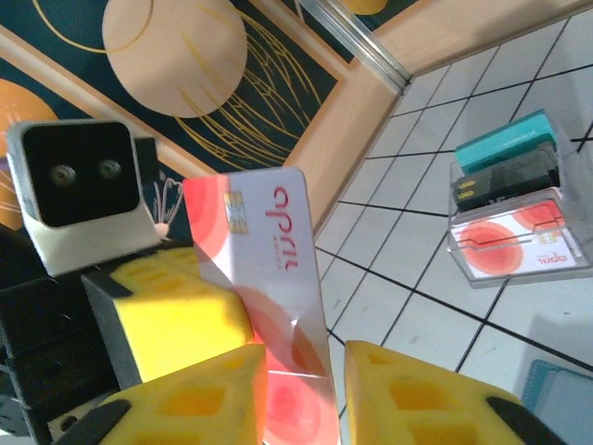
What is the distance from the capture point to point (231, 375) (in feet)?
0.239

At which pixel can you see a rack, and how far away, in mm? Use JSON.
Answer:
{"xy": [459, 236], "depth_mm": 342}

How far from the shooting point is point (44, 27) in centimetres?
59.5

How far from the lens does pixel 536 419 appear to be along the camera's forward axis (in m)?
0.057

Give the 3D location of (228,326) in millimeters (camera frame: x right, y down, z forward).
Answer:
(-19, 28, 104)

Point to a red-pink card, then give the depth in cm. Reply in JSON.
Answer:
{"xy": [519, 248], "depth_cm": 30.6}

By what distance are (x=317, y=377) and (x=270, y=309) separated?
0.070ft

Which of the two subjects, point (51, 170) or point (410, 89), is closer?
point (51, 170)

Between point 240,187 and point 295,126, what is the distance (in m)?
0.696

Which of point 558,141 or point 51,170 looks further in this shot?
point 558,141

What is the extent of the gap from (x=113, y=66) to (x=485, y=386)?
0.738m

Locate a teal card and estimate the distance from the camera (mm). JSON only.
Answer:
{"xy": [504, 139], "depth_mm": 329}

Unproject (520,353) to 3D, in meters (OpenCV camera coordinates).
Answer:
(0.179, 0.101, 0.289)

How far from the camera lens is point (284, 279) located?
0.091 metres

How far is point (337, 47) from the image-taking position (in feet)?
2.527

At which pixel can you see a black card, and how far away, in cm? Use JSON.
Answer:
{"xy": [504, 182], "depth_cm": 32.2}

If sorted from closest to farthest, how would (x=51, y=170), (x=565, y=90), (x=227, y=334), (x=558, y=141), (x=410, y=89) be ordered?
1. (x=227, y=334)
2. (x=51, y=170)
3. (x=558, y=141)
4. (x=565, y=90)
5. (x=410, y=89)

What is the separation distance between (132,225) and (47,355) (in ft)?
0.200

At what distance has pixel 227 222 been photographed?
0.098 m

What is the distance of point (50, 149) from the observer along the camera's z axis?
0.141 metres

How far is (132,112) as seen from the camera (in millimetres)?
653
